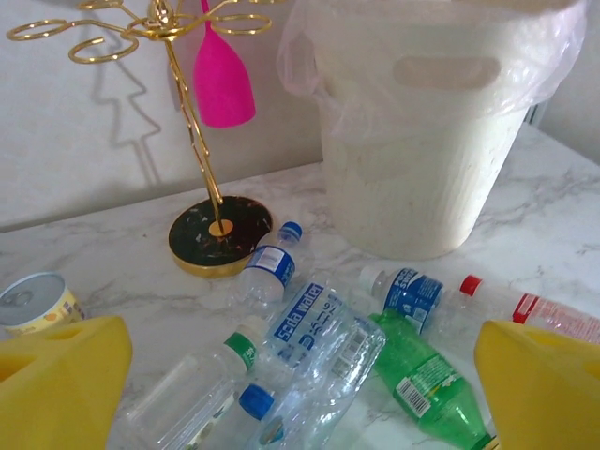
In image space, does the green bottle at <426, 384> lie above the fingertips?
no
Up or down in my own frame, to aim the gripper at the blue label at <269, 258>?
down
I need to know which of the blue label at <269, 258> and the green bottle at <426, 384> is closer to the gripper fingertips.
the green bottle
